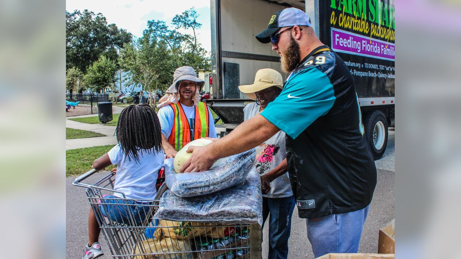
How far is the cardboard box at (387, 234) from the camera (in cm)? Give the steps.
Opposite edges: (393, 219), (393, 253)
Real size ≈ 24.0 cm
Apparent size = 253 - 219 = 34 px
Focal length ≈ 340 px
Distance from the camera = focal length * real size / apparent size = 340 * 24.0 / 34 = 240.0 cm
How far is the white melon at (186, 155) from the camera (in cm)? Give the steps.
Opposite edges: (174, 171), (209, 139)
Real size ≈ 25.0 cm
Apparent size = sqrt((209 - 174)^2 + (171 - 139)^2) = 47 px
Distance from the camera = focal length * real size / apparent size = 340 * 25.0 / 47 = 180.9 cm
